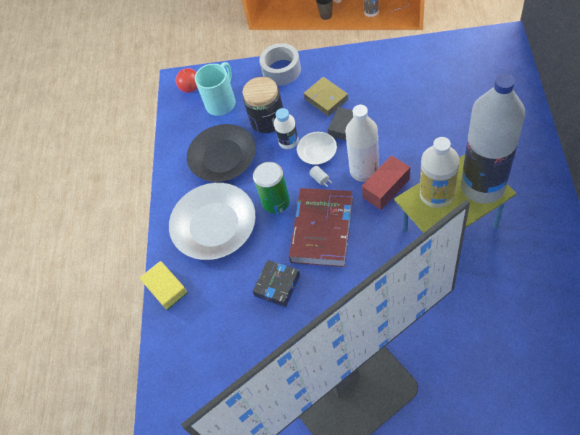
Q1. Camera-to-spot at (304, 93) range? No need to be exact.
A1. 1.7 meters

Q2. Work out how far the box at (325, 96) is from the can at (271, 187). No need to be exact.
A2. 0.3 meters

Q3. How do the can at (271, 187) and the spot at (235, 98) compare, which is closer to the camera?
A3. The can at (271, 187)

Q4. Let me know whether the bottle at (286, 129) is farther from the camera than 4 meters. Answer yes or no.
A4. No

